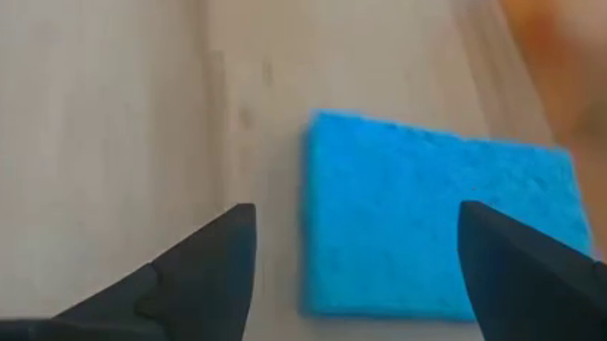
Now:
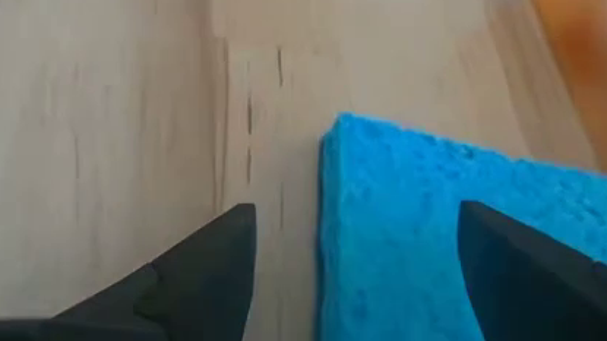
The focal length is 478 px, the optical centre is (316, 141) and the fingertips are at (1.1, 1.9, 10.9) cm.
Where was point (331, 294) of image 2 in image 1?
[313, 253]
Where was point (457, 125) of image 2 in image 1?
[425, 113]
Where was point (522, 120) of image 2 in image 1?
[485, 105]
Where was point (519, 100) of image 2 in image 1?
[483, 86]
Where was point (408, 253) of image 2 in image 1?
[376, 221]
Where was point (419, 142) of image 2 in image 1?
[384, 131]
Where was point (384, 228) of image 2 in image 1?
[355, 201]
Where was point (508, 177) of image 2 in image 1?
[461, 155]
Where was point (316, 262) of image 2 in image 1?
[300, 229]
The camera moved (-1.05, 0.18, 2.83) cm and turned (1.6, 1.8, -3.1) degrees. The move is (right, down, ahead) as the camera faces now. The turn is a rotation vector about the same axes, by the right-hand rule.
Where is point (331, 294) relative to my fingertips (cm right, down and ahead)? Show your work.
In image 1: (313, 253)
Lens distortion: small
Without the rotation = (313, 253) rotated by (-1.6, -1.8, 3.1) degrees = (291, 267)
Disparity in x = 291 - 331 = -40 px
Pixels from centre = 291 - 316 = -25 px
Depth = (focal length * move right - pixels from centre * move ahead) / disparity = (478 * (-1.05) - (-25) * 2.83) / (-40) = (-501.9 - (-70.75)) / (-40) = -431.15 / (-40) = 10.8 cm
Right of the camera = (x - centre x) * depth / focal length = (331 - 316) * 10.8 / 478 = 0.3 cm
Down from the camera = (y - centre y) * depth / focal length = (294 - 141) * 10.8 / 478 = 3.5 cm
From the fingertips = (right, down, depth) - fingertips = (0.3, 3.5, 10.8) - (1.1, 1.9, 10.9) = (-0.8, 1.6, -0.1) cm
Between the fingers? maybe
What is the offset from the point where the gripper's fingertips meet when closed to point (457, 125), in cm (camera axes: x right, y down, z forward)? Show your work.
In image 1: (425, 113)
Lens distortion: small
Without the rotation = (425, 113) rotated by (-1.6, -1.8, 3.1) degrees = (410, 132)
Disparity in x = 410 - 457 = -47 px
Pixels from centre = 410 - 316 = 94 px
Depth = (focal length * move right - pixels from centre * move ahead) / disparity = (478 * (-1.05) - 94 * 2.83) / (-47) = (-501.9 - 266.02) / (-47) = -767.92 / (-47) = 16.3 cm
Right of the camera = (x - centre x) * depth / focal length = (457 - 316) * 16.3 / 478 = 4.8 cm
Down from the camera = (y - centre y) * depth / focal length = (125 - 141) * 16.3 / 478 = -0.5 cm
From the fingertips = (right, down, depth) - fingertips = (4.8, -0.5, 16.3) - (1.1, 1.9, 10.9) = (3.7, -2.4, 5.4) cm
Between the fingers? no
